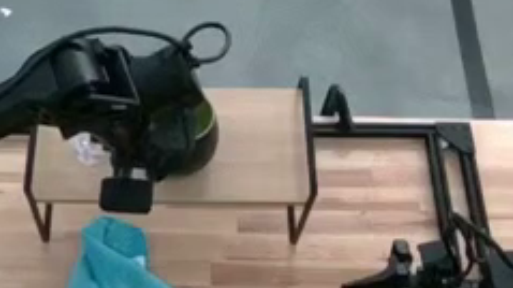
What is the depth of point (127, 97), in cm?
67.6
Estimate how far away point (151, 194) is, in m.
0.820
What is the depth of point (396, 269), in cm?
88.1
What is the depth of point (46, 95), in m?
0.652
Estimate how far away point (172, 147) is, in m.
0.785
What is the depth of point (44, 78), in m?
0.659
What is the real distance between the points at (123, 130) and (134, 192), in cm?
9.5
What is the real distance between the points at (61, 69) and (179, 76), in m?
0.122
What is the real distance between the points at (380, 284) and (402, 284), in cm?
2.9
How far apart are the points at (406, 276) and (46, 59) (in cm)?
53.2
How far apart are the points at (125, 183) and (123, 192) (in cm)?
1.1
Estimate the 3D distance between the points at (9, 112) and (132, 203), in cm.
20.1
